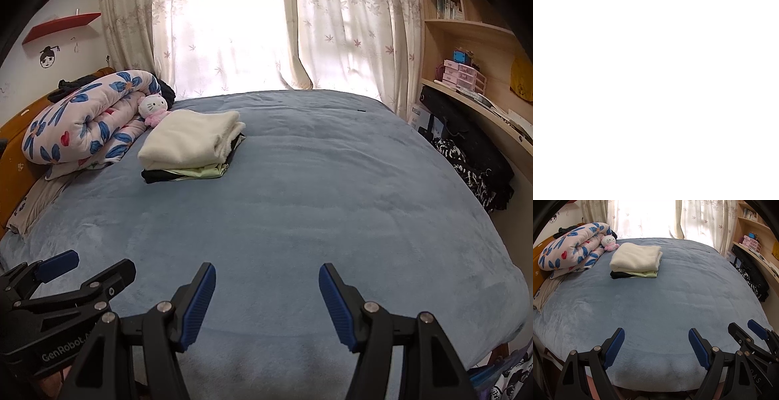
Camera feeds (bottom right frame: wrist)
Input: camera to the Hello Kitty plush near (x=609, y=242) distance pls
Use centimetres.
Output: 70.7
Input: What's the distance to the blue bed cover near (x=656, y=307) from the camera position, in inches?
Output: 14.0
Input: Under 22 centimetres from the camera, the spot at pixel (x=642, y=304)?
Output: no
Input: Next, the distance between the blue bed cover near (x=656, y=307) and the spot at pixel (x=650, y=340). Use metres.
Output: 0.130
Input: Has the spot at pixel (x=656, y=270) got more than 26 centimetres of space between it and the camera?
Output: yes
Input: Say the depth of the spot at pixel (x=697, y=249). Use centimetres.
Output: 84.4
